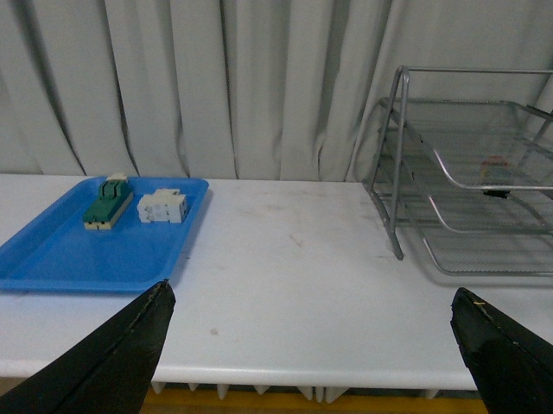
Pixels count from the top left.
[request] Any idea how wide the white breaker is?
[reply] 8.4 cm wide.
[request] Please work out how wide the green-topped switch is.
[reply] Around 5.6 cm across.
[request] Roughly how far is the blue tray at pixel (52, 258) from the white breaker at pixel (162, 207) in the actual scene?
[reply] Somewhere around 18.3 cm.
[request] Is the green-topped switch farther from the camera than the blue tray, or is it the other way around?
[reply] The green-topped switch is further away.
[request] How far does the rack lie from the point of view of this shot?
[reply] Roughly 53.7 cm.
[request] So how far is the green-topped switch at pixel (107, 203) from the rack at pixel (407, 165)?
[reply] Looks like 51.6 cm.
